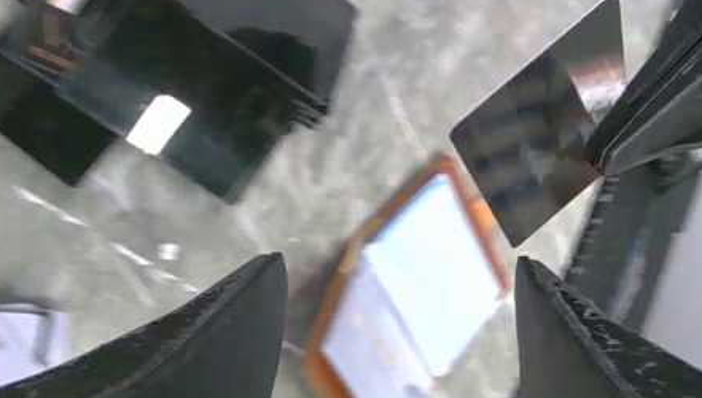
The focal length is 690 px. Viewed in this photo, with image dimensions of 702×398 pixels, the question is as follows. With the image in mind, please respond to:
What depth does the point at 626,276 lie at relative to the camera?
513 mm

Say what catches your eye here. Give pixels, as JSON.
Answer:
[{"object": "black credit card", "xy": [540, 131]}]

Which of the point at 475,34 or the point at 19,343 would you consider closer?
the point at 19,343

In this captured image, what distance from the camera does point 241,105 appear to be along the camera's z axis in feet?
0.965

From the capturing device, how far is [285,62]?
12.07 inches

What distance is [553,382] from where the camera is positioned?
0.103 m

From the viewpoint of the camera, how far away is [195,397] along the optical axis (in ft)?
0.308

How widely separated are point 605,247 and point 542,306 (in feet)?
1.367

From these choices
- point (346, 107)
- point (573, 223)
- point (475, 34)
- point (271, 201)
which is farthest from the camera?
point (573, 223)

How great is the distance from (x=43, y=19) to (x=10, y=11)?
0.038ft

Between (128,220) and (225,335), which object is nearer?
(225,335)

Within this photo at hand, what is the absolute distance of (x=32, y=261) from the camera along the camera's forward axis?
26.3cm

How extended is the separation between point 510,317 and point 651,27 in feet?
0.879

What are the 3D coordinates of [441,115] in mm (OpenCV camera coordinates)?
(52, -47, 386)

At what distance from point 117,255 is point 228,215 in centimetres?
5.0

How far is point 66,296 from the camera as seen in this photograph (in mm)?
271

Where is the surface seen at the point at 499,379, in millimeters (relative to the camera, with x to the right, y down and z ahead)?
(95, 116, 433)

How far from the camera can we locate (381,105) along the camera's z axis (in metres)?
0.358
